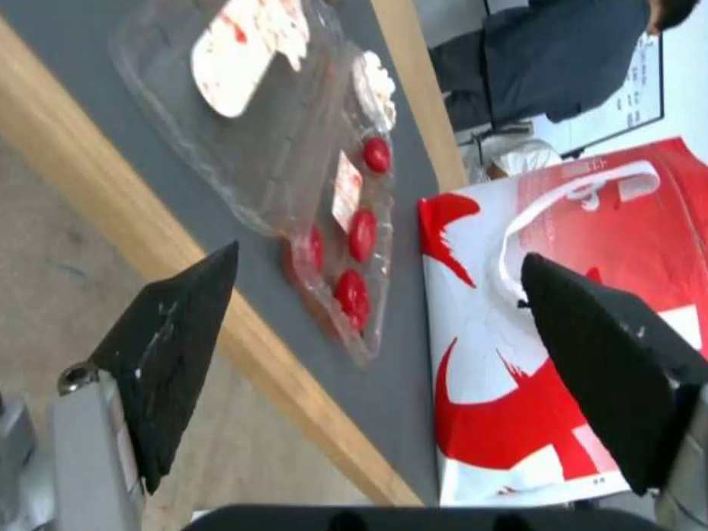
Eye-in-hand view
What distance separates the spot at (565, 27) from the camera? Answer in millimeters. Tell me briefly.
That's 1742 mm.

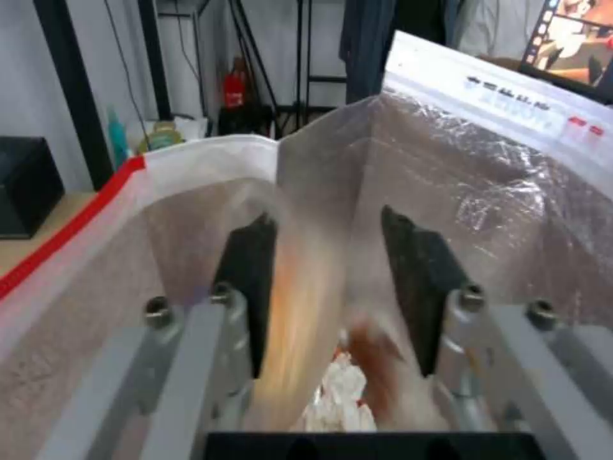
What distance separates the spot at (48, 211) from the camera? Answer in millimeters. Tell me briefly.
That's 611 mm.

